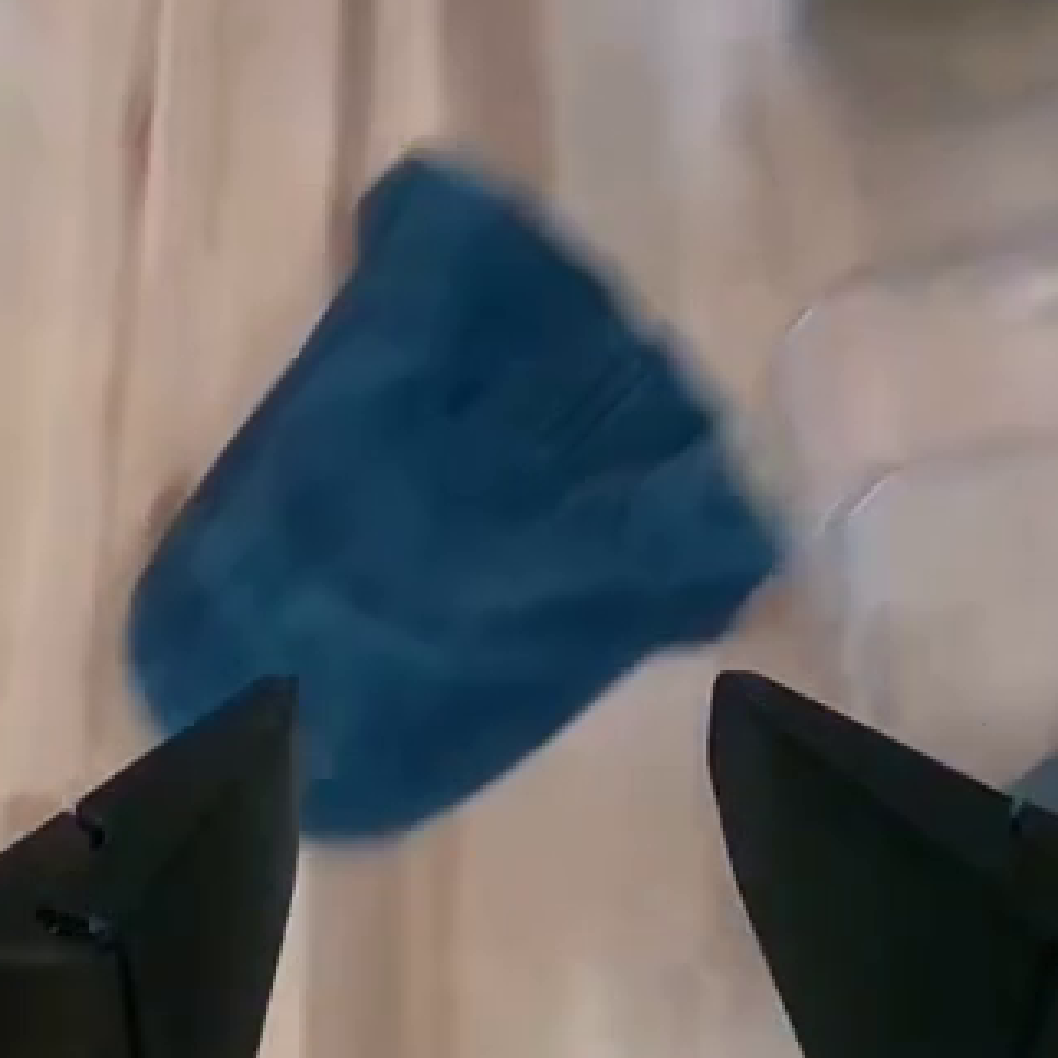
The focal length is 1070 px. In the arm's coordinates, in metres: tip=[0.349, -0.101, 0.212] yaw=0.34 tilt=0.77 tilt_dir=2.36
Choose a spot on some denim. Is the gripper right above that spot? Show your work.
Denim: at (464, 527)
Where the gripper would land: (764, 820)
Offset right in the image ≈ -0.079 m
Offset up in the image ≈ 0.088 m
Image right, in the arm's axes = (cos(yaw), sin(yaw)) = (cos(0.34), sin(0.34)) = (0.943, 0.333)
Image up, in the arm's axes = (-sin(yaw), cos(yaw)) = (-0.333, 0.943)
Move = offset right × image right + offset up × image up = -0.079 × (0.943, 0.333) + 0.088 × (-0.333, 0.943) = (-0.104, 0.057) m
Target = tip + move = (0.349, -0.101) + (-0.104, 0.057) = (0.245, -0.044) m
Distance to move = √((-0.104)² + 0.057²) = 0.119 m
Lined up (within 0.02 m)? 0.119 ≥ 0.02, so no
